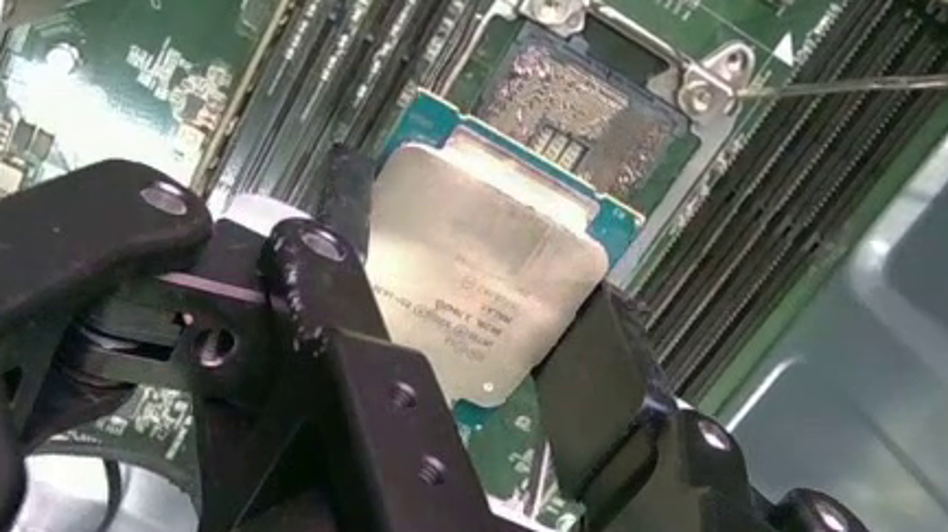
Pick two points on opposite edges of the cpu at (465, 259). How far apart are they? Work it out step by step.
Physical size ≈ 4.0 cm
Opposite edges: (372, 204), (570, 321)
Size in pixels = sqrt((570 - 372)^2 + (321 - 204)^2) = 230 px
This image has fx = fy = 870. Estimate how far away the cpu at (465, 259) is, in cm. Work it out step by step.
Depth = focal length * physical size / size in pixels = 870 * 4.0 / 230 = 15.1 cm
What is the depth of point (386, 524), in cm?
7.0
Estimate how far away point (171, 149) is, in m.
0.23
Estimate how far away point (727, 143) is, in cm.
23.5
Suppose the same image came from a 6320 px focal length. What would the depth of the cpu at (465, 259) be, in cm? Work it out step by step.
Depth = focal length * physical size / size in pixels = 6320 * 4.0 / 230 = 109.9 cm
